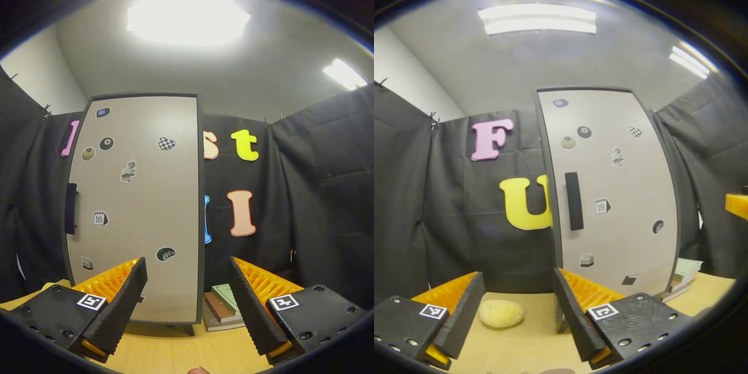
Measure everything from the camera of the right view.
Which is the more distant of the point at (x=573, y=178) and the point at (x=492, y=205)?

the point at (x=492, y=205)

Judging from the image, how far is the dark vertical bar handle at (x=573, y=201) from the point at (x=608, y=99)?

412 mm

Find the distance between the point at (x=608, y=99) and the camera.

491 mm

